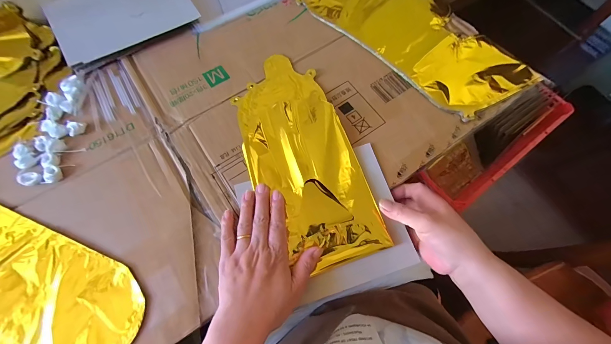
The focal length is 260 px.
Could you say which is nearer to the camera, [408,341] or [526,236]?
[408,341]

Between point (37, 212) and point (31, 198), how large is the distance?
2.3 cm

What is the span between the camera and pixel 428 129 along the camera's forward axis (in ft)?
1.23

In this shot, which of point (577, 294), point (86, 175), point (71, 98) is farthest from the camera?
point (577, 294)

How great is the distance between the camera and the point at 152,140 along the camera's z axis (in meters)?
0.37

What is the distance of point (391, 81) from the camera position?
405mm

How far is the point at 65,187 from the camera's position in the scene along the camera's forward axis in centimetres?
34.8

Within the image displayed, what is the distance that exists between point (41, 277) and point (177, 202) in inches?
6.56

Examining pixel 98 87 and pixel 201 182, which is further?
pixel 98 87

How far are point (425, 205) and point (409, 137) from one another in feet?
0.35

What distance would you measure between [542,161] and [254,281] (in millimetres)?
1691

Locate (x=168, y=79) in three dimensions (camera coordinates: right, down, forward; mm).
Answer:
(-215, -145, 411)

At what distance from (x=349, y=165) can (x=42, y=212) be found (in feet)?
1.30

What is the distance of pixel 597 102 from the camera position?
1316 mm

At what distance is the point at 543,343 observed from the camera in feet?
0.80

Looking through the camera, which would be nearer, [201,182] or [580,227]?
[201,182]

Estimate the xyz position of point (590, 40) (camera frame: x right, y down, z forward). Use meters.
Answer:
(1.615, -0.744, 1.481)

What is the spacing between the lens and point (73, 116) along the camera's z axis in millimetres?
385

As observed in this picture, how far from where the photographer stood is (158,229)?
323mm

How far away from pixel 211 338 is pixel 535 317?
1.001 feet

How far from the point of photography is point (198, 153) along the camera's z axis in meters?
0.36

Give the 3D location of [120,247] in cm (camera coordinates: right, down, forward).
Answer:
(-22.3, 9.1, 31.5)

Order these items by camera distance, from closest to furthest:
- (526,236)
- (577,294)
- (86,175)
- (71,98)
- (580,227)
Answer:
1. (86,175)
2. (71,98)
3. (577,294)
4. (526,236)
5. (580,227)
